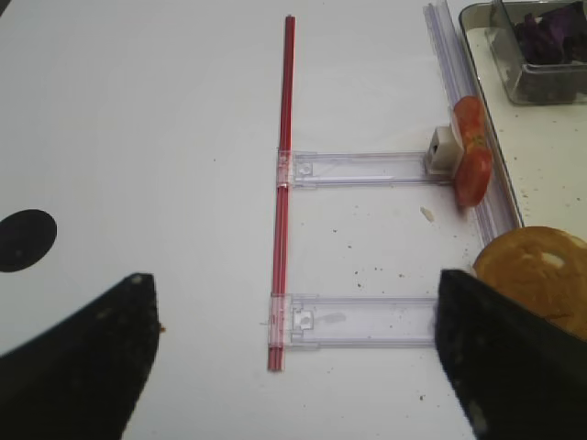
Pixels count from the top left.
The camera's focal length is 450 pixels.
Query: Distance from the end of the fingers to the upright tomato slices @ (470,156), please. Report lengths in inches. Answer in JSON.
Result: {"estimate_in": 10.7}
